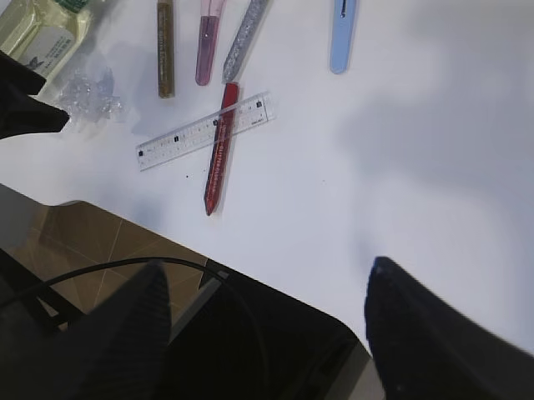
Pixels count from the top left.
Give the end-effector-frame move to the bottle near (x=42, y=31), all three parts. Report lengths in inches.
left 9.1 inches, up 1.6 inches, forward 14.8 inches
